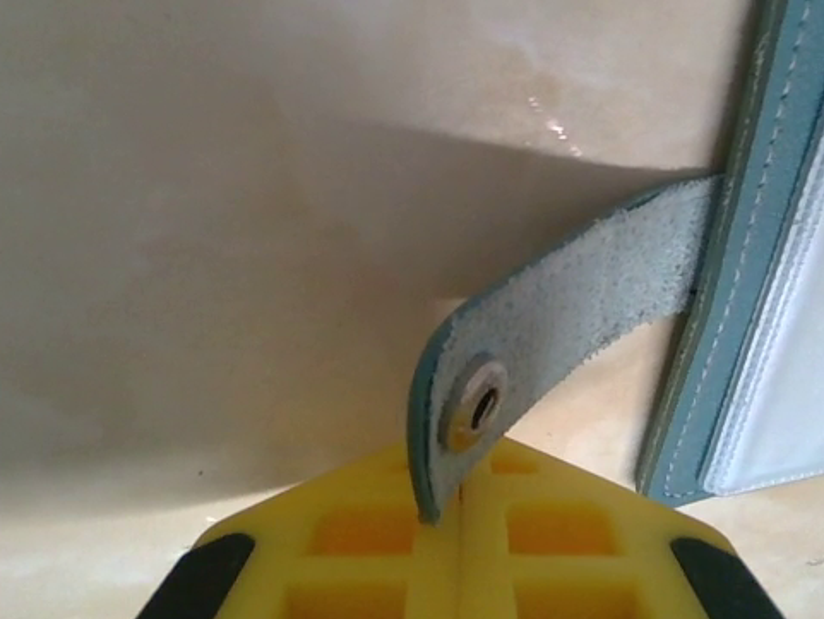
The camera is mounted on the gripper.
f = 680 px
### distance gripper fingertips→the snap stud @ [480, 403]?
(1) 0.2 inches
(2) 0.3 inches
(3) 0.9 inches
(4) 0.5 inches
3

